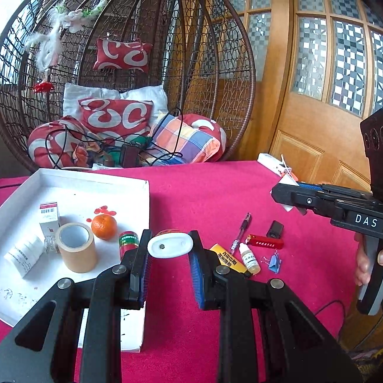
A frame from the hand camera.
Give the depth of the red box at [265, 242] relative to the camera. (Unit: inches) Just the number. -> 11.5
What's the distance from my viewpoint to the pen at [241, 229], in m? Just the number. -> 0.325
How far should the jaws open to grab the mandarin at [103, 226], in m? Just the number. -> 0.040
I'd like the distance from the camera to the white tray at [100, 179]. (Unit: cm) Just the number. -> 35.1
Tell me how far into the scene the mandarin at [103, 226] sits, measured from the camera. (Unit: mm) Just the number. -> 248
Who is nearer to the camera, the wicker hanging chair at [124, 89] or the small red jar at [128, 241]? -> small red jar
